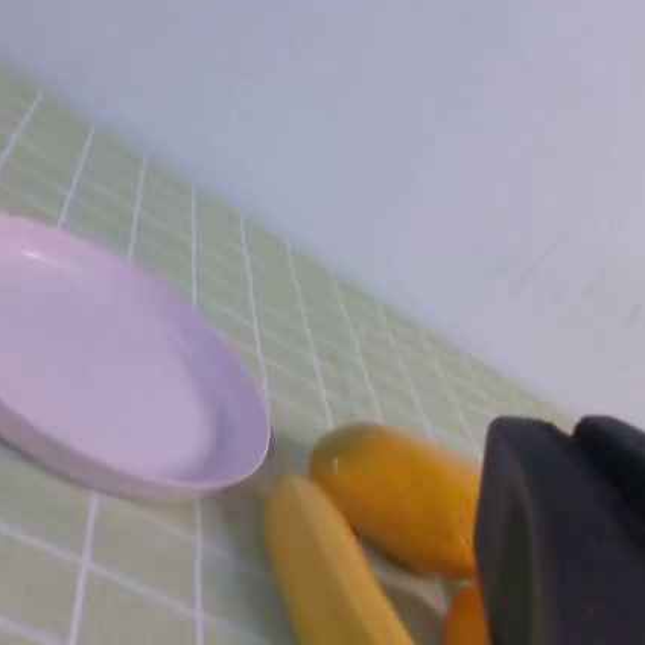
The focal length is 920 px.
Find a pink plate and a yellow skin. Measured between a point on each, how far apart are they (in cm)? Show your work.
Pink plate: pixel (82, 362), depth ≈ 43.1 cm
Yellow skin: pixel (403, 492), depth ≈ 42.7 cm
Offset across the image ≈ 16.1 cm
Depth offset = 43.1 − 42.7 = 0.4 cm
Total distance = √(offset across the image² + depth offset²) = √(16.1² + 0.4²) = 16.1 cm
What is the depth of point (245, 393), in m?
0.472
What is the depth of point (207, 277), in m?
0.624
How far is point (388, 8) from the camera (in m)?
0.699
